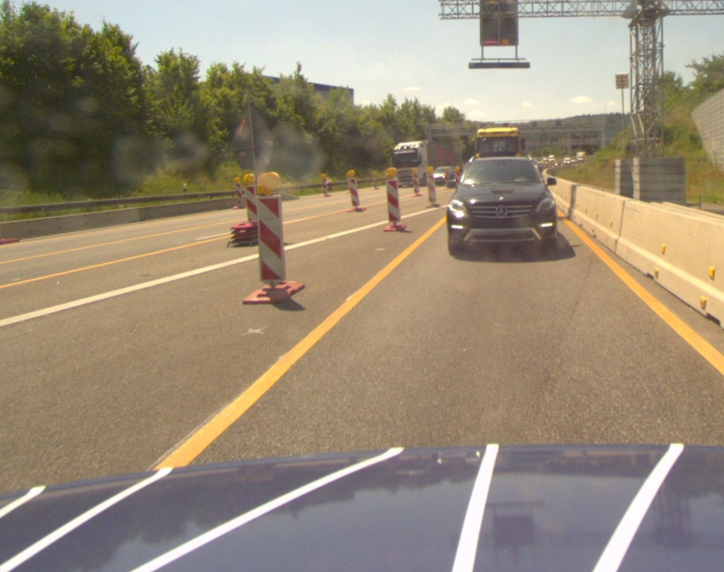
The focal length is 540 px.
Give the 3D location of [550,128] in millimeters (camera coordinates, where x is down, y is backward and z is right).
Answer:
(-21706, -71043, 26548)

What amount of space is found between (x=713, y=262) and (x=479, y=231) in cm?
428

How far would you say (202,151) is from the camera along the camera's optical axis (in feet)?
147

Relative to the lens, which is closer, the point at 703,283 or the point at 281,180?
the point at 703,283

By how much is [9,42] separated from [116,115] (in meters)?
6.52

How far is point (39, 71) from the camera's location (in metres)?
33.4

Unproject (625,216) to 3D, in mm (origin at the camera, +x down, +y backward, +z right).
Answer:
(-1018, -8000, 4203)

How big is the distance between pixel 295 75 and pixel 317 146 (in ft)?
26.6

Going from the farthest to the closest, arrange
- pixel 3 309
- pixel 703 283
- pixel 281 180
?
pixel 281 180
pixel 3 309
pixel 703 283

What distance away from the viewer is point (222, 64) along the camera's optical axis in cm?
5270

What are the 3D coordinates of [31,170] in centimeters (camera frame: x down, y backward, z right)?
(-656, -3338, -1691)

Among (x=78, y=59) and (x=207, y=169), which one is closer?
(x=78, y=59)

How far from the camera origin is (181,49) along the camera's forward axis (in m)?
44.9

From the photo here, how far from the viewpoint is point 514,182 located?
10895 mm

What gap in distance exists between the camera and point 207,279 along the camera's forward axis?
9.66 metres

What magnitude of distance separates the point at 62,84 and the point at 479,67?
91.4 feet

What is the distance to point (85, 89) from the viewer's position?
122 feet

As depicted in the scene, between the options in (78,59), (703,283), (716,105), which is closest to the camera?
(703,283)

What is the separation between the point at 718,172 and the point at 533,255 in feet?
87.9

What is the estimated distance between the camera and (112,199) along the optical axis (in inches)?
1335

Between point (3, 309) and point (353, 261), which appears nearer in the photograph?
point (3, 309)

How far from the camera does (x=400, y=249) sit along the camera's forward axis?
445 inches

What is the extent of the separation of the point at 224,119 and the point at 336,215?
34.2m
